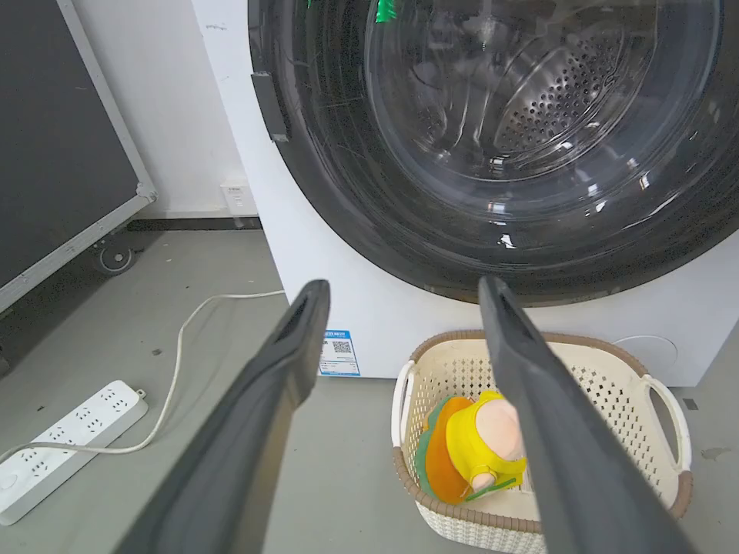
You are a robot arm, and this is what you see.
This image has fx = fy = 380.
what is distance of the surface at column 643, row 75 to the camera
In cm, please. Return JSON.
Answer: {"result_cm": 32.6}
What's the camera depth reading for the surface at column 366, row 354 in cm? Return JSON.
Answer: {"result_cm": 59.7}
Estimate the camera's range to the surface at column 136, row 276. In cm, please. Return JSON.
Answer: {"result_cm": 110.3}
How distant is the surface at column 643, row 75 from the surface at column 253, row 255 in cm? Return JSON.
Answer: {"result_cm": 97.4}
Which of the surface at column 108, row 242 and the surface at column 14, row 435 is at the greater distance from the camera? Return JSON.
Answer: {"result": "surface at column 108, row 242"}
